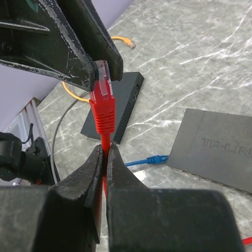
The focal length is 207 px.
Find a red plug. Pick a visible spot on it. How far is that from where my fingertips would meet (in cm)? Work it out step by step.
Where the fingertips would meet: pixel (106, 150), depth ≈ 14.9 cm
Red plug: pixel (103, 99), depth ≈ 11.9 cm
Forward = object depth − fingertip depth = 11.9 − 14.9 = -3.0 cm
Right of the fingertips ≈ -0.1 cm
Down from the fingertips ≈ -3.3 cm
Straight-line distance = √(forward² + right² + down²) = √((-3.0)² + (-0.1)² + (-3.3)²) = 4.5 cm
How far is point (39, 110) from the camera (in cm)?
66.6
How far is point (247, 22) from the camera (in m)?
0.37
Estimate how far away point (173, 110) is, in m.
0.38
